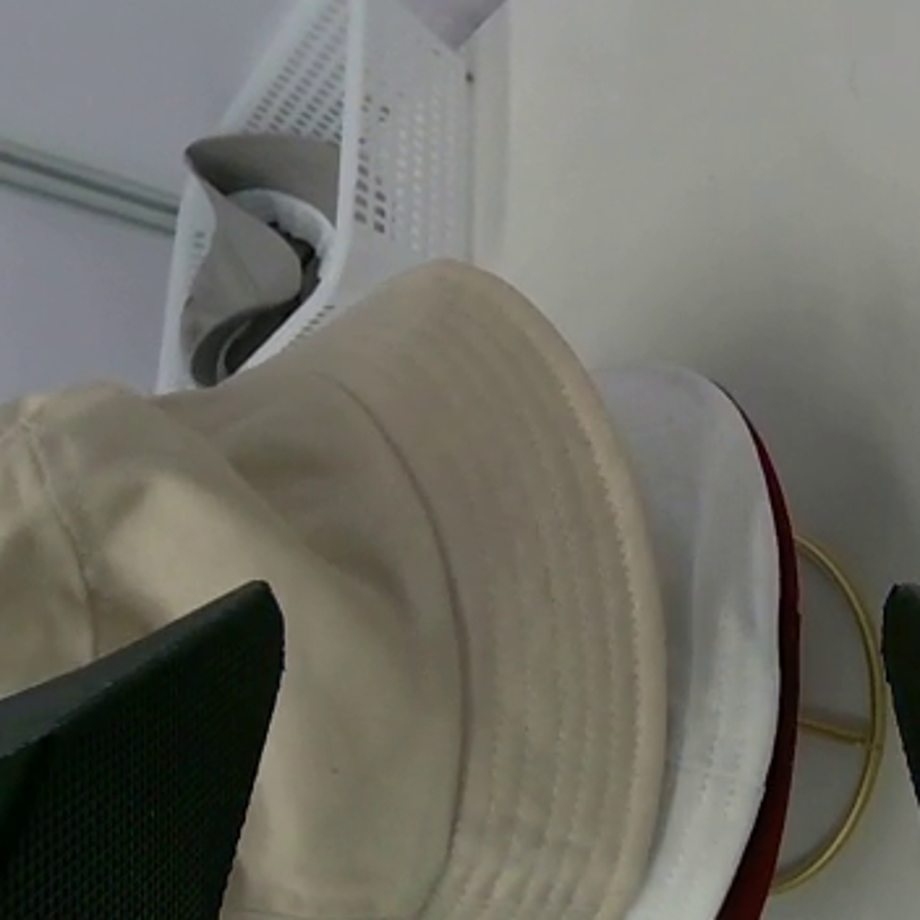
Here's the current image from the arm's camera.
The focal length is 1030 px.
Query: Is the brim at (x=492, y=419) close enough for the gripper's fingertips, given they can travel 0.21 m at most? Reply YES or NO.
Result: YES.
Query: Is a rightward move of the beige hat required to bring it in line with the stationary gripper? Reply YES or NO.
Result: YES.
Query: Along the gripper's pointing axis, does a displacement of 0.13 m bring the fingertips beyond the plane level with the beige hat? Reply YES or NO.
Result: YES.
